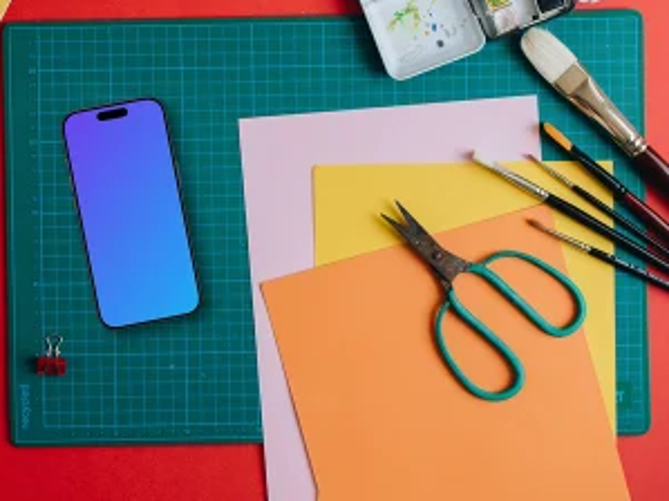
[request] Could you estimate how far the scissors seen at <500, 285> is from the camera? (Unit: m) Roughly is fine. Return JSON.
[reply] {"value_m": 1.2}
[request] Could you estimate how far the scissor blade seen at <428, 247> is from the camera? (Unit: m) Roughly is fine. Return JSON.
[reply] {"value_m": 1.2}
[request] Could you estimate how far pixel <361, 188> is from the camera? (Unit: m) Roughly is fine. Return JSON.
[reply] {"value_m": 1.2}
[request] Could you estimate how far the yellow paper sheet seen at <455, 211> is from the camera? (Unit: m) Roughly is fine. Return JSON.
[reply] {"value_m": 1.2}
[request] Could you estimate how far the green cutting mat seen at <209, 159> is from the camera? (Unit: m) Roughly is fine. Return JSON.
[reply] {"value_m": 1.2}
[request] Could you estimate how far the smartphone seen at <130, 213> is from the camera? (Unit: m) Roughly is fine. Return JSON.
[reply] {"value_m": 1.2}
